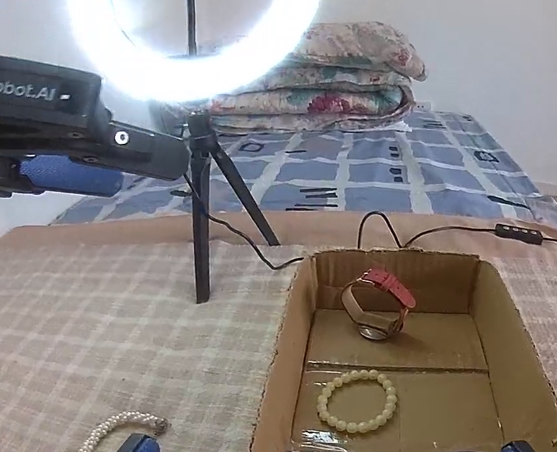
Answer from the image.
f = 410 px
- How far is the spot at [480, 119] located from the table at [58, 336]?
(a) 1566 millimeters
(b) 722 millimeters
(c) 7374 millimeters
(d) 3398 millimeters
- (a)
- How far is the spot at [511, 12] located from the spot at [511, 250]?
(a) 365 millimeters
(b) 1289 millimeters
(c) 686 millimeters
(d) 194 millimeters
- (b)
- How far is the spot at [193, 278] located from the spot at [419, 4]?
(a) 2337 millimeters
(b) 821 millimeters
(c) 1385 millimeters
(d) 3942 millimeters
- (c)
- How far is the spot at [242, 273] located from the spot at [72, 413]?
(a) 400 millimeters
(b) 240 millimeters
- (b)
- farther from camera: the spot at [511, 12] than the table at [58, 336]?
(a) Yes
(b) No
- (a)
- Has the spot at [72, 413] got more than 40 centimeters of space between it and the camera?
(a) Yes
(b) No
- (b)
